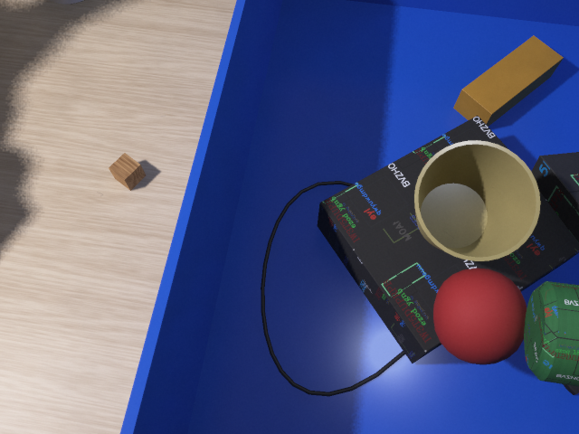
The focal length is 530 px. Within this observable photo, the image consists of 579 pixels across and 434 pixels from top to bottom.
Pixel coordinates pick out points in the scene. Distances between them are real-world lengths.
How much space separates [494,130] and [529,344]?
29.9 centimetres

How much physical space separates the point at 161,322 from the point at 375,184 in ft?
0.814

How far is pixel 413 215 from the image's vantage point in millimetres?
479

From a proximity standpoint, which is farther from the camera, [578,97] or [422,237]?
[578,97]

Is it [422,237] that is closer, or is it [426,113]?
[422,237]

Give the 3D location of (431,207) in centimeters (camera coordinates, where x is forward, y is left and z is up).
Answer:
(46.8, -12.5, 0.8)

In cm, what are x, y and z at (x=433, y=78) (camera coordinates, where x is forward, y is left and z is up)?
(61.8, -16.9, 16.2)

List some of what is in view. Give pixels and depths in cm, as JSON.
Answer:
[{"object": "cup", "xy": [477, 201], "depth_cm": 46.5}]

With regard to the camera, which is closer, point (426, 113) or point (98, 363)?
point (98, 363)

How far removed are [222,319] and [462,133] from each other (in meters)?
0.294

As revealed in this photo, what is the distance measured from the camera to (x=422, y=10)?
2.176ft

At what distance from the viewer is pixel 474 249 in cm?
43.5

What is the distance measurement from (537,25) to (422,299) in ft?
1.366

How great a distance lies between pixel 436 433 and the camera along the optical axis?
45.7 centimetres

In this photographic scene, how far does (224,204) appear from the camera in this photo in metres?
0.479

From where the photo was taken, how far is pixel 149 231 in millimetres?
540

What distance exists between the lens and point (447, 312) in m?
0.386

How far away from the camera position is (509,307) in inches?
14.65
